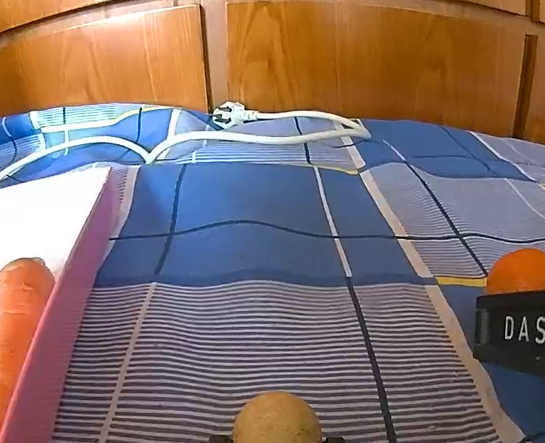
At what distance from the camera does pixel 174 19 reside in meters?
0.449

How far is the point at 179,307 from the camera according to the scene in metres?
0.187

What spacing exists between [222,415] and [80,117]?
43.3 centimetres

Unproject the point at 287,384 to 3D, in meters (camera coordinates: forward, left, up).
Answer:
(0.144, -0.005, -0.056)

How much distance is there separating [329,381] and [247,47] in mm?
416

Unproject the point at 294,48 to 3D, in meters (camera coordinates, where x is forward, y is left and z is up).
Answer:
(0.474, -0.025, 0.201)

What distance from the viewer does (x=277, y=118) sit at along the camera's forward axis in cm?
45.9

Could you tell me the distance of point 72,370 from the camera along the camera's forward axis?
14.9cm

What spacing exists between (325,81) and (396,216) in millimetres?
269

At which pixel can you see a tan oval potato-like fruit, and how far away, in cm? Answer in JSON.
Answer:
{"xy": [277, 442], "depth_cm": 9.8}

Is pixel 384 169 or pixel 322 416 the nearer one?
pixel 322 416

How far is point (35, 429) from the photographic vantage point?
0.102 metres

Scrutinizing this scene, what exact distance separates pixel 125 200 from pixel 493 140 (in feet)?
1.313

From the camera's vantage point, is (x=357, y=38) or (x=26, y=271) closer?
(x=26, y=271)

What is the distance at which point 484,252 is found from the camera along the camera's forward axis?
237mm

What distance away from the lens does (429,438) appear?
121 mm

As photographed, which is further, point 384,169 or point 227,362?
point 384,169

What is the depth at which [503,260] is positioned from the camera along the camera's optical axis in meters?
0.172
